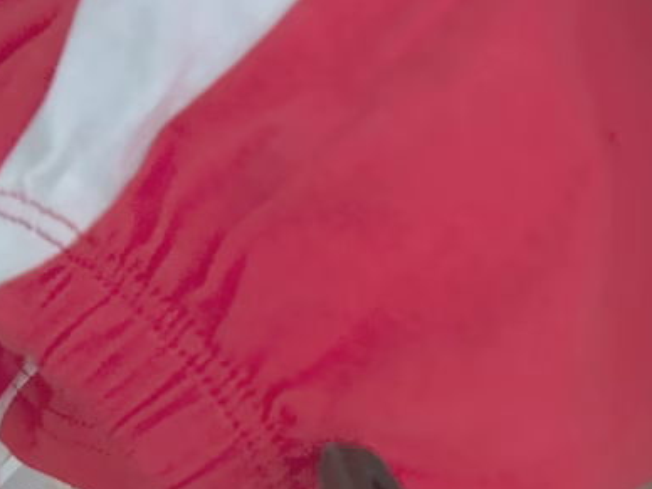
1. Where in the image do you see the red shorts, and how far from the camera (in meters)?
[313, 192], 0.12 meters
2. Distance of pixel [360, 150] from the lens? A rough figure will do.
0.13 meters
